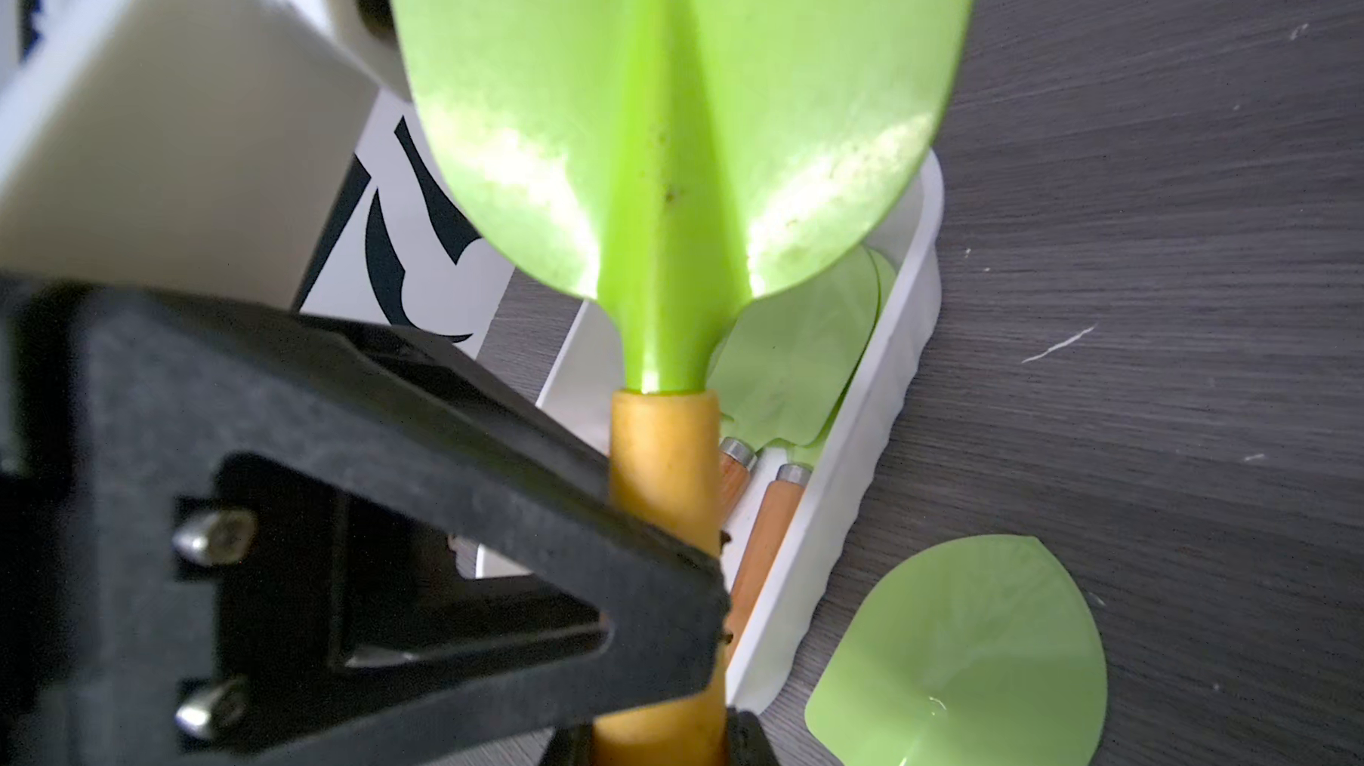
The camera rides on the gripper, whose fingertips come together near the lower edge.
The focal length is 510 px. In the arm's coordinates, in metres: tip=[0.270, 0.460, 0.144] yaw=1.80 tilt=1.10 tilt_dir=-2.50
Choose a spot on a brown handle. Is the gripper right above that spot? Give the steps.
Brown handle: at (782, 495)
Going straight down, the gripper lands at: (871, 739)
Gap right in the picture ≈ -0.016 m
Gap up in the picture ≈ 0.082 m
Picture right, in the arm's axes = (cos(yaw), sin(yaw)) = (cos(1.80), sin(1.80)) = (-0.227, 0.974)
Picture up, in the arm's axes = (-sin(yaw), cos(yaw)) = (-0.974, -0.227)
Move = gap right × picture right + gap up × picture up = -0.016 × (-0.227, 0.974) + 0.082 × (-0.974, -0.227) = (-0.076, -0.034) m
Goal = tip + move = (0.270, 0.460) + (-0.076, -0.034) = (0.194, 0.426) m
Length of the move = √((-0.076)² + (-0.034)²) = 0.083 m
Lined up (within 0.02 m)? 0.083 ≥ 0.02, so no
